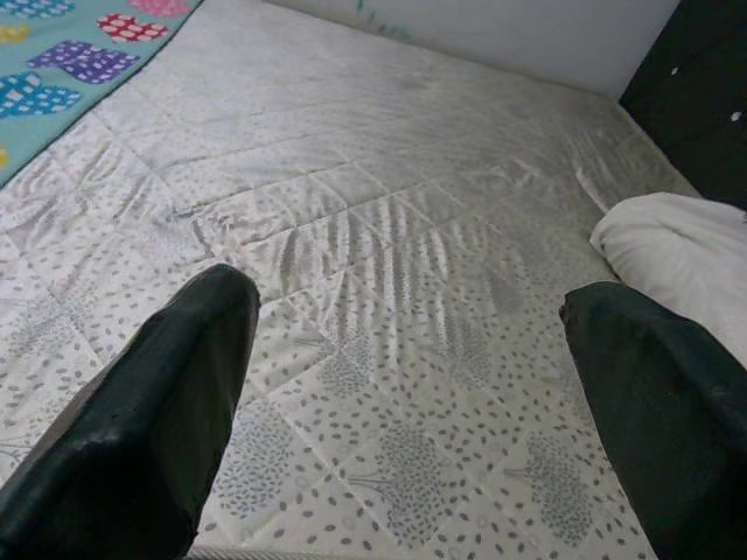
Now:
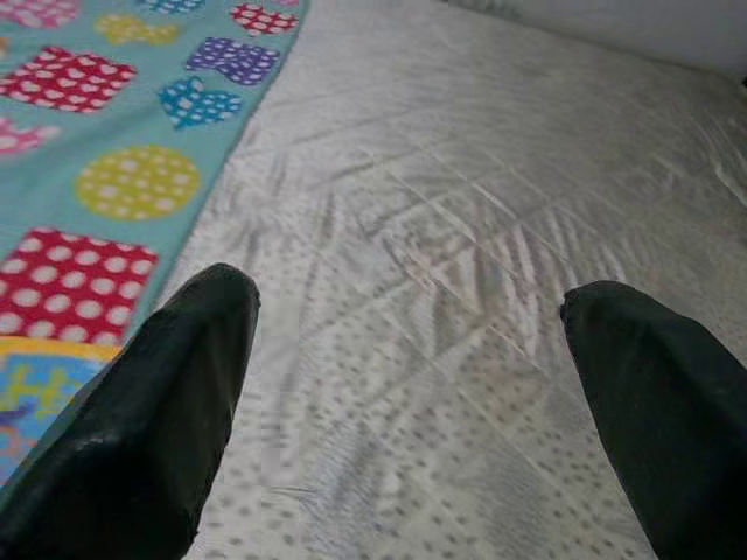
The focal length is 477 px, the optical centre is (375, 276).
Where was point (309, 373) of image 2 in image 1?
[69, 339]
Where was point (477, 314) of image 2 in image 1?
[275, 288]
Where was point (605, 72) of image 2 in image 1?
[484, 87]
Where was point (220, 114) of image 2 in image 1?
[52, 107]
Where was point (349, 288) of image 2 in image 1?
[142, 263]
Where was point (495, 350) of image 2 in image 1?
[283, 320]
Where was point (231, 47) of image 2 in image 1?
[88, 50]
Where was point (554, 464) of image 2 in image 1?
[312, 423]
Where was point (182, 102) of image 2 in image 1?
[12, 94]
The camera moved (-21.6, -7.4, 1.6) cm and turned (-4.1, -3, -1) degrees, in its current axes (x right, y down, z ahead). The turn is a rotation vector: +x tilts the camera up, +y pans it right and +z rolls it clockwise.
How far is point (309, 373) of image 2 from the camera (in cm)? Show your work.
In image 1: (69, 339)
Lens distortion: small
With the camera's turn undone = (69, 339) rotated by (4.1, 3, 1) degrees = (104, 298)
Disparity in x = 104 − 309 = -205 px
Pixels from centre = 104 − 375 = -271 px
Depth = (focal length × move right − pixels from centre × move ahead) ÷ disparity = (477 × (-21.6) − (-271) × 1.6) ÷ (-205) = (-10303.2 − (-433.6)) ÷ (-205) = -9869.6 ÷ (-205) = 48.1 cm
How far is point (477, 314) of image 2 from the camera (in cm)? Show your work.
In image 1: (275, 288)
Lens distortion: small
With the camera's turn undone = (275, 288) rotated by (4.1, 3, 1) degrees = (301, 252)
Disparity in x = 301 − 477 = -176 px
Pixels from centre = 301 − 375 = -74 px
Depth = (focal length × move right − pixels from centre × move ahead) ÷ disparity = (477 × (-21.6) − (-74) × 1.6) ÷ (-176) = (-10303.2 − (-118.4)) ÷ (-176) = -10184.8 ÷ (-176) = 57.9 cm
